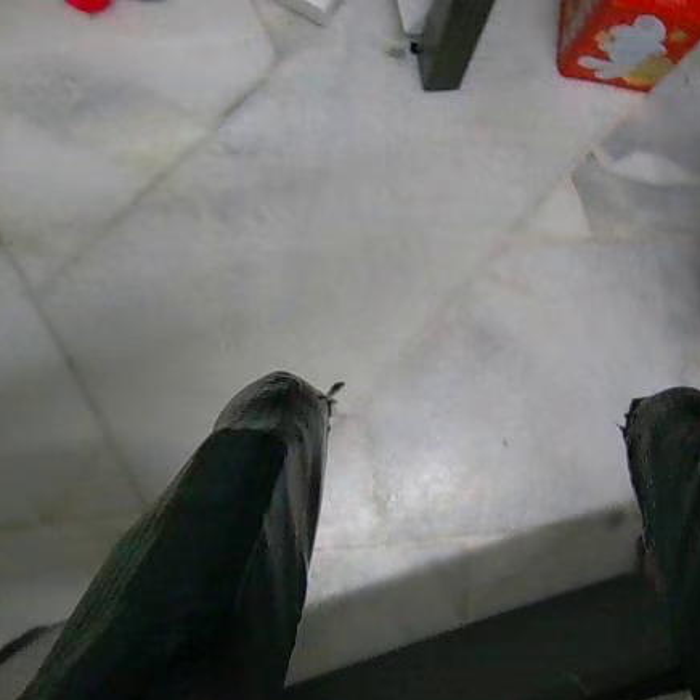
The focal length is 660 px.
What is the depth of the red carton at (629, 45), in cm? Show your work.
Actual span ~ 13.1 cm
Opposite edges: (559, 45), (694, 45)
Span in the image = 694 - 559 = 135 px
Depth = focal length * actual span / span in the image = 660 * 13.1 / 135 = 64.0 cm
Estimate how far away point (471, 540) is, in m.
0.652
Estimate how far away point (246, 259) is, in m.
0.630
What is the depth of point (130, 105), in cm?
60.9
